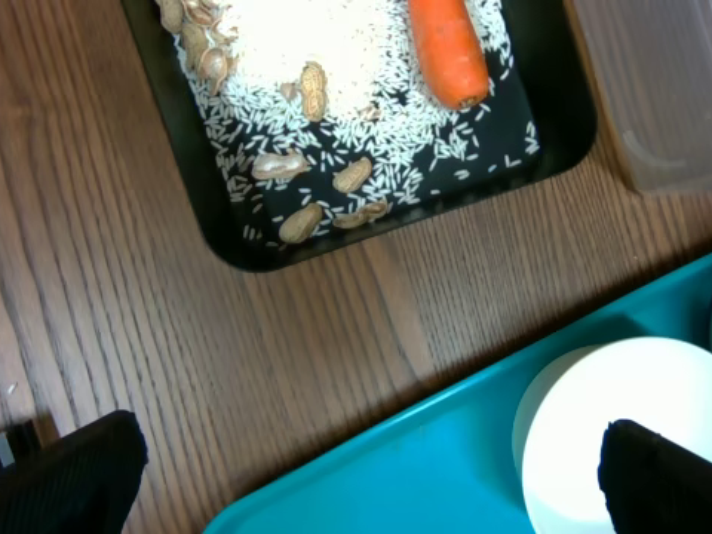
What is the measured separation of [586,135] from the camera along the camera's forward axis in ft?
0.725

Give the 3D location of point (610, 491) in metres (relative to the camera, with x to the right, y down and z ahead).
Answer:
(0.049, 0.043, 0.090)

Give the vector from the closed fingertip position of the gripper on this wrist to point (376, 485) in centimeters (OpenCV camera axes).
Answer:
(0.8, 8.2, 15.9)

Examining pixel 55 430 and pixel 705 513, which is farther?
pixel 55 430

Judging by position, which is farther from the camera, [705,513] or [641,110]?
[641,110]

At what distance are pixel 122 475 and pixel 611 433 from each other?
93 mm

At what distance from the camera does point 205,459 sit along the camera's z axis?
25.4 cm

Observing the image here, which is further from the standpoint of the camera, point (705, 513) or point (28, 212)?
point (28, 212)

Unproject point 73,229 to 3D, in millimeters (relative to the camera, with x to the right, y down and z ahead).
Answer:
(-144, -19, 249)

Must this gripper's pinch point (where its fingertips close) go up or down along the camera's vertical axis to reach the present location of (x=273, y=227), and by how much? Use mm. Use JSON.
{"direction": "up", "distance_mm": 54}

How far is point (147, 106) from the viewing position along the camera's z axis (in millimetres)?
250

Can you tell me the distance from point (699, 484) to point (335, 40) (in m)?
0.240

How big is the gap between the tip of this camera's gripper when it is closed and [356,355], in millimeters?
161

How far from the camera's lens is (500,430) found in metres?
0.257

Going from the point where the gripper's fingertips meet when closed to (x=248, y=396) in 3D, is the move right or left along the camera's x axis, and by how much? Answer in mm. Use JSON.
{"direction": "left", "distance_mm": 59}

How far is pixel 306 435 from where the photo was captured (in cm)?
25.6

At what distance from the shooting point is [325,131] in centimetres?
24.9

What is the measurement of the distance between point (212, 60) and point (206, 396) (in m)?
0.172

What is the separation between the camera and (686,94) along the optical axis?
19.5 centimetres

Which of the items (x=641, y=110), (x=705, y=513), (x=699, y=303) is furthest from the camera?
(x=699, y=303)

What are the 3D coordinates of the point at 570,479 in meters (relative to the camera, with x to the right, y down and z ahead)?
(0.109, 0.108, 0.239)

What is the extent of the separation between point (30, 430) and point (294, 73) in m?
0.225

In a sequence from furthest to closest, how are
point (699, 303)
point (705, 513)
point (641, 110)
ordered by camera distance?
point (699, 303) → point (641, 110) → point (705, 513)

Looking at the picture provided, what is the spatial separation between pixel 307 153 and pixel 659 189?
7.26 inches

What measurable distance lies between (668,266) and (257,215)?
0.228m

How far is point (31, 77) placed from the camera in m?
0.247

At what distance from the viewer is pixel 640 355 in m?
0.219
